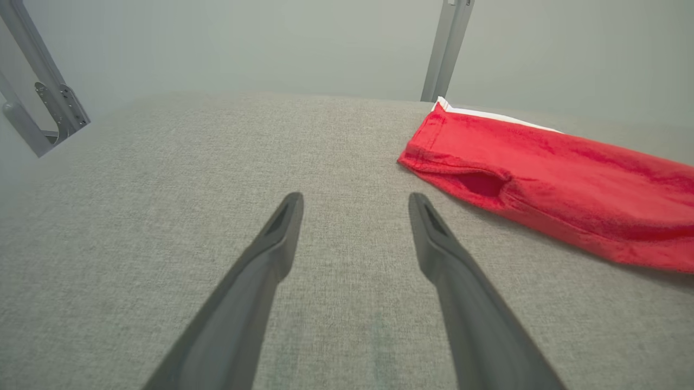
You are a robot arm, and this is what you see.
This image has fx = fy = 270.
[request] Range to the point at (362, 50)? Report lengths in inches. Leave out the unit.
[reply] 21.7
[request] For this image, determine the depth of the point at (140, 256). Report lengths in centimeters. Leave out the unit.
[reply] 16.4
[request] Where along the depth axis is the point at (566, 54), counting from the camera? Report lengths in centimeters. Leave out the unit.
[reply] 54.1
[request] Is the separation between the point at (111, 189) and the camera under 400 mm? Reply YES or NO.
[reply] YES
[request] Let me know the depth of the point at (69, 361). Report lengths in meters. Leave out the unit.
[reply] 0.122
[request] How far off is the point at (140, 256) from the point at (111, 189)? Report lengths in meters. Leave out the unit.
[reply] 0.081
